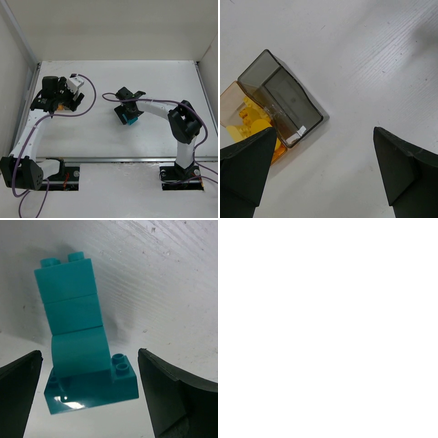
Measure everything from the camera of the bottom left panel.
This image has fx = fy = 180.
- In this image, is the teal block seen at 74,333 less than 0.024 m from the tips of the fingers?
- no
